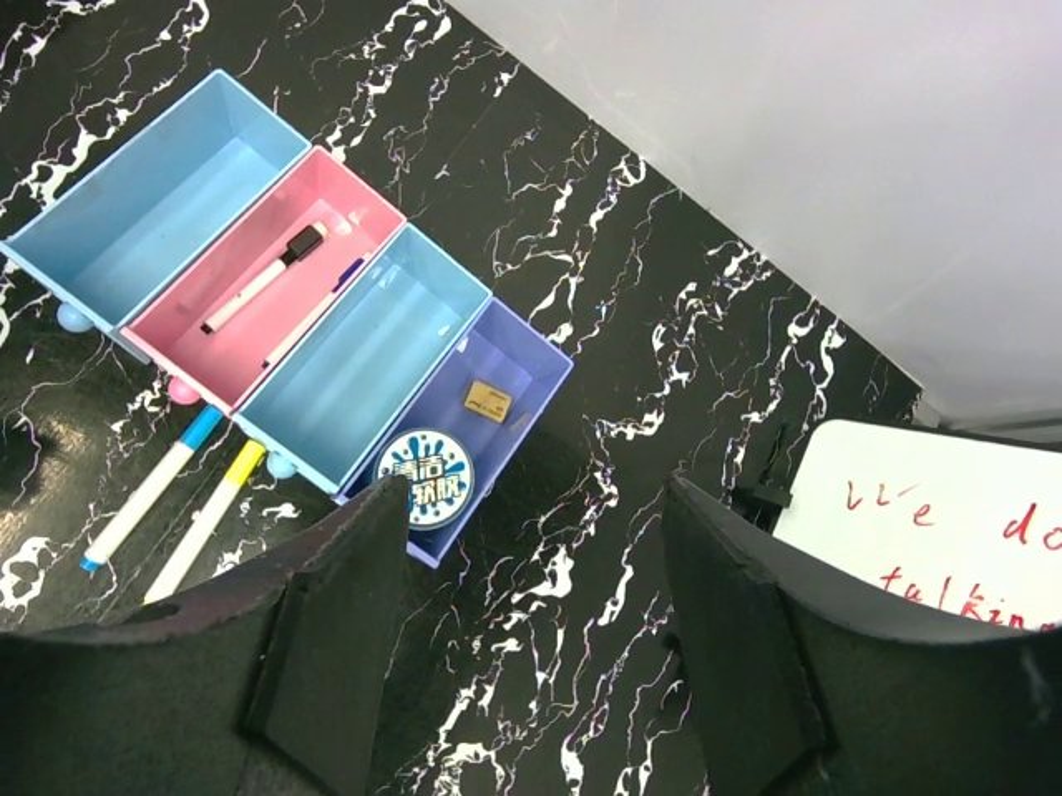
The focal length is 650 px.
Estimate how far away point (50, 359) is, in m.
0.412
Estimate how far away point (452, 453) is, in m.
0.415
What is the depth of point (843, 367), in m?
0.630
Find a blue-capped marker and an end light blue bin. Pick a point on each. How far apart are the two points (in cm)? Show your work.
Blue-capped marker: at (120, 526), depth ≈ 40.8 cm
End light blue bin: at (138, 219), depth ≈ 43.6 cm
Gap in the image plane ≈ 20.3 cm
Depth gap = 43.6 − 40.8 = 2.8 cm
Distance = √(gap in the image plane² + depth gap²) = √(20.3² + 2.8²) = 20.5 cm
